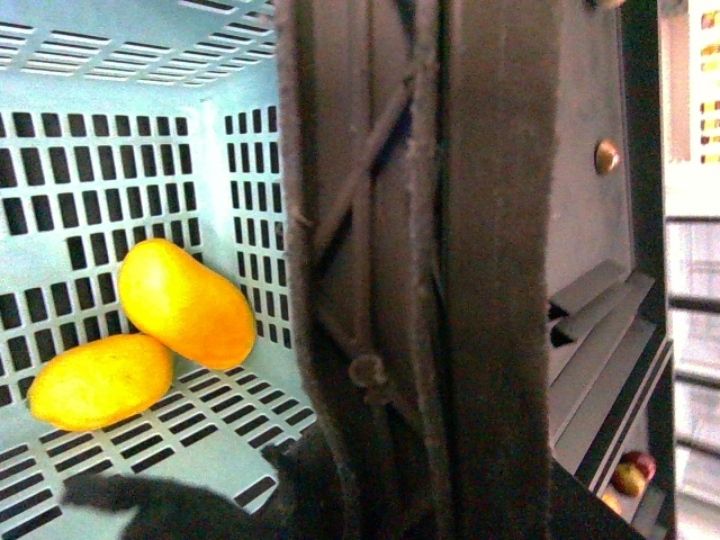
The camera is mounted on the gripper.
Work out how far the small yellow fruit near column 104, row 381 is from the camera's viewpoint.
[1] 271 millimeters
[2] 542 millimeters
1
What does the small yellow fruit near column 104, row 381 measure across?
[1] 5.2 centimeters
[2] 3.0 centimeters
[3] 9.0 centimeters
1
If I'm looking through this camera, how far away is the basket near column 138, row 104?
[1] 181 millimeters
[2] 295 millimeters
2
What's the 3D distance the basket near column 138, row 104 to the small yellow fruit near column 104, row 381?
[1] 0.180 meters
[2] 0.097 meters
1
